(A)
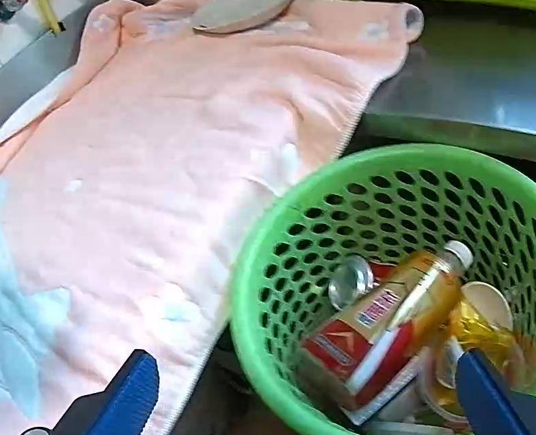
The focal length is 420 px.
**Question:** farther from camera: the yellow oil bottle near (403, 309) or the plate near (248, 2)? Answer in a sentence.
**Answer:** Seen from the camera, of the yellow oil bottle near (403, 309) and the plate near (248, 2) the further one is the plate.

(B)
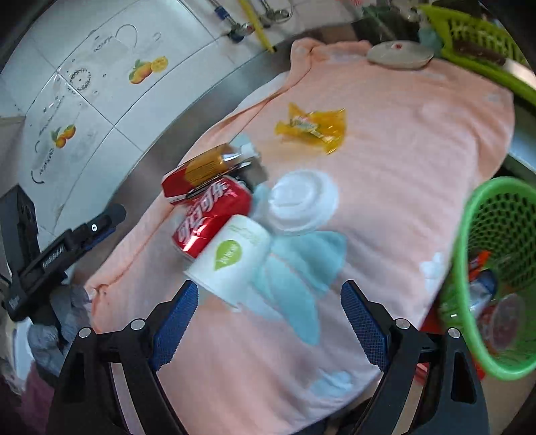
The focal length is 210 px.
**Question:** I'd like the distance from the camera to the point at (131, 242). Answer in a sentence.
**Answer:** The camera sees the point at (131, 242) at a depth of 16.3 inches.

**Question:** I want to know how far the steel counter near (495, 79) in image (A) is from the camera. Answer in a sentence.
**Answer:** The depth of the steel counter near (495, 79) in image (A) is 13.7 inches.

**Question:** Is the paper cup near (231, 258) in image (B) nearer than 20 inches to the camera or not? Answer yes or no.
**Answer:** yes

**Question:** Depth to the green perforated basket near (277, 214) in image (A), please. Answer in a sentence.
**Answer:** The distance between the camera and the green perforated basket near (277, 214) in image (A) comes out to 13.8 inches.

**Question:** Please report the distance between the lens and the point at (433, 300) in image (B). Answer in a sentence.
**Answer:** The camera is separated from the point at (433, 300) in image (B) by 5.4 inches.

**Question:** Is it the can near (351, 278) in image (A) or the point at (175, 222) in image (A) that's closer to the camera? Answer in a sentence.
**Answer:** Of the can near (351, 278) in image (A) and the point at (175, 222) in image (A), the one in front from the camera's view is the point at (175, 222) in image (A).

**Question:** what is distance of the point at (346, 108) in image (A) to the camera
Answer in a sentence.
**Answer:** The depth of the point at (346, 108) in image (A) is 14.6 inches.

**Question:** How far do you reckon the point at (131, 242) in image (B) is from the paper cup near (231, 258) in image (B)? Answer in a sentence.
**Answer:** The 3D distance between the point at (131, 242) in image (B) and the paper cup near (231, 258) in image (B) comes to 14.5 inches.

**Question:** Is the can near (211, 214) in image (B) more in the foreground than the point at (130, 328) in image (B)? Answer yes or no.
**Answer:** no

